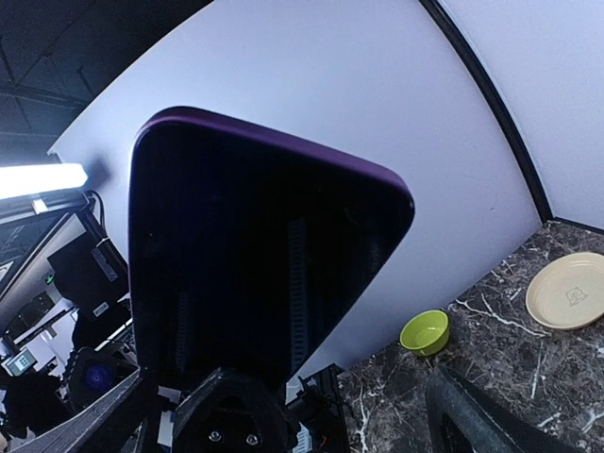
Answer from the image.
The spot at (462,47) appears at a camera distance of 25.0 inches.
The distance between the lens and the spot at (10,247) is 116.1 inches.
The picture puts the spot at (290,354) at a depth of 4.7 inches.
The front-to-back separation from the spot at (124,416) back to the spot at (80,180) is 22.5 inches.
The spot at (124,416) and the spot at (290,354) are 2.6 inches apart.
